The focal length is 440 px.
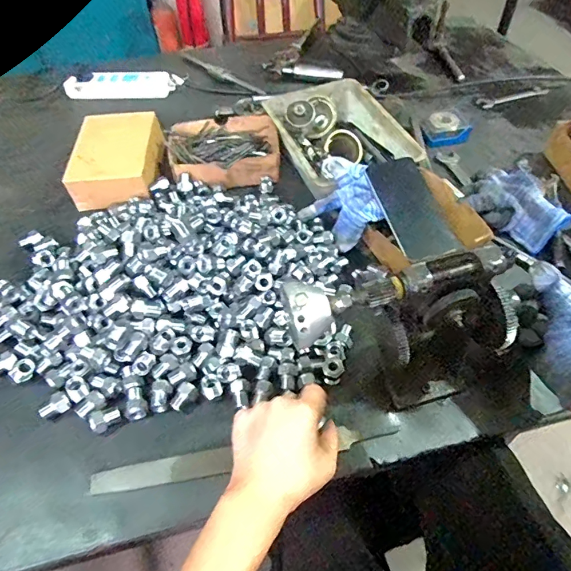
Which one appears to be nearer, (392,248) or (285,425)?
(285,425)

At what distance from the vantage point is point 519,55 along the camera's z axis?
986 millimetres

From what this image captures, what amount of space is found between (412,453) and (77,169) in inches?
23.39

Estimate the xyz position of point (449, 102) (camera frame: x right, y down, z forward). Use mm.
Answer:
(325, -363, 864)

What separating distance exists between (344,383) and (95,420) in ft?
0.856

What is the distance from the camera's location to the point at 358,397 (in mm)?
474

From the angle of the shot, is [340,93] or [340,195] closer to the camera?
[340,195]

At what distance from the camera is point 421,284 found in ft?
1.146

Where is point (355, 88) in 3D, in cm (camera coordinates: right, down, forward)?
(12.2, -34.2, 75.6)

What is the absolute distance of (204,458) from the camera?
1.465 feet

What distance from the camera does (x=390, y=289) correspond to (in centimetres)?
34.9

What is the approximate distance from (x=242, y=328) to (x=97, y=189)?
1.097ft

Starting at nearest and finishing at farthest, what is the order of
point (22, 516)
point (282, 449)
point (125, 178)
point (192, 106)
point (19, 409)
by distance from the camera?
point (282, 449)
point (22, 516)
point (19, 409)
point (125, 178)
point (192, 106)

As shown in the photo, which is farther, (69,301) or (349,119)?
(349,119)

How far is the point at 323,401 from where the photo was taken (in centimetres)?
38.3

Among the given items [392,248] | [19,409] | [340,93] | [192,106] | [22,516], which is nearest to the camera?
[22,516]

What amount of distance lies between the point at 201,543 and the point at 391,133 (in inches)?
24.29

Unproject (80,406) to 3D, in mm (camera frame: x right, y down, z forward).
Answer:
(-213, 126, 454)

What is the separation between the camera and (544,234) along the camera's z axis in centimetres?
58.9

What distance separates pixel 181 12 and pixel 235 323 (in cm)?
212.7

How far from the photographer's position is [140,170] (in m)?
0.644

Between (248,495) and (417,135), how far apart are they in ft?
2.211

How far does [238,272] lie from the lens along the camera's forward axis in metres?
0.547
